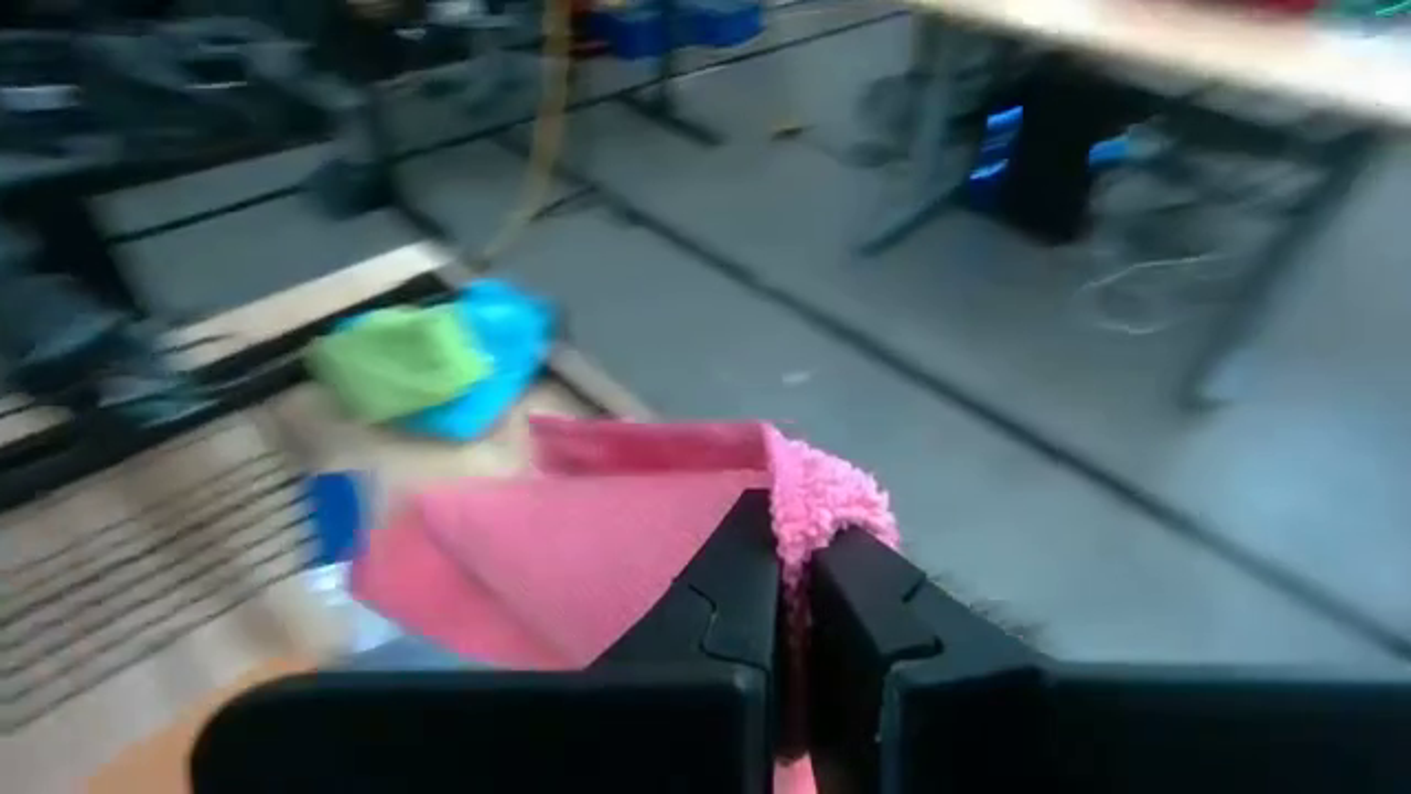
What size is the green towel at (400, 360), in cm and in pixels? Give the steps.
Actual span ≈ 14.3 cm
Edge pixels: (335, 393), (463, 329)
Apparent span = √((463 - 335)² + (393 - 329)²) = 143 px
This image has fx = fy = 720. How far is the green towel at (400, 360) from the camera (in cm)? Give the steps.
Depth = focal length × actual span / apparent span = 720 × 14.3 / 143 = 72.0 cm
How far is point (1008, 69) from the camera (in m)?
2.62
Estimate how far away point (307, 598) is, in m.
0.59
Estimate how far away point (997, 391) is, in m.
2.15
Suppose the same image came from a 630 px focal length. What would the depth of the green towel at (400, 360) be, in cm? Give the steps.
Depth = focal length × actual span / apparent span = 630 × 14.3 / 143 = 63.0 cm
